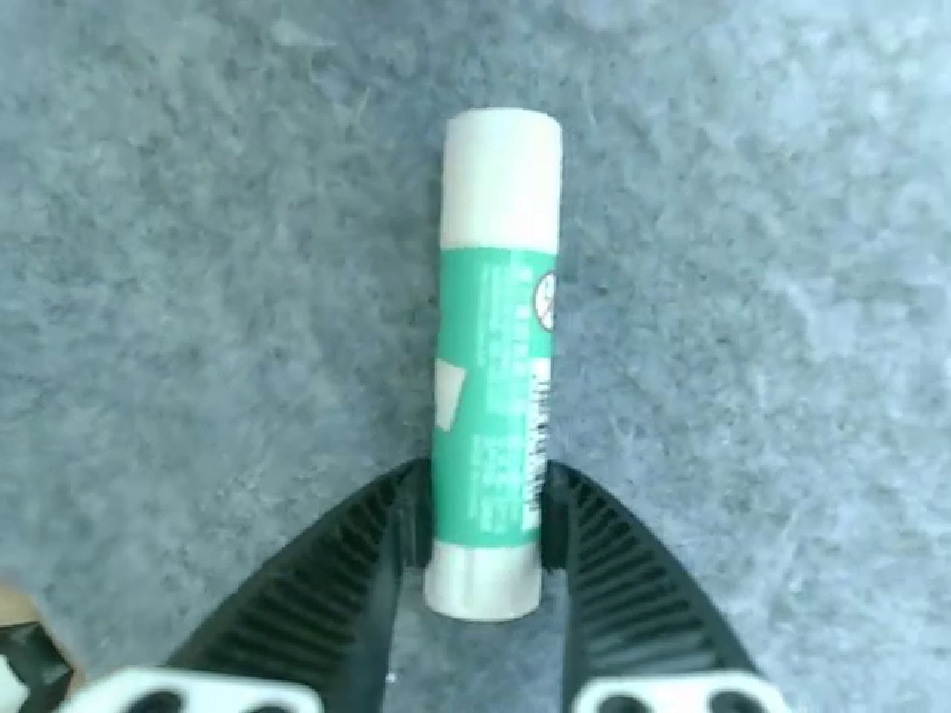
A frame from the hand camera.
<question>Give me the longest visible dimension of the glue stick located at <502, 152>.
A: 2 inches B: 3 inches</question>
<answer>B</answer>
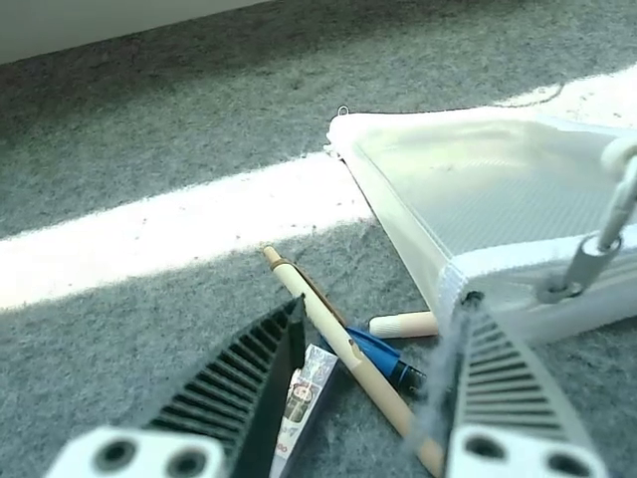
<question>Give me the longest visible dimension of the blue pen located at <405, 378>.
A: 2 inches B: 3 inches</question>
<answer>A</answer>
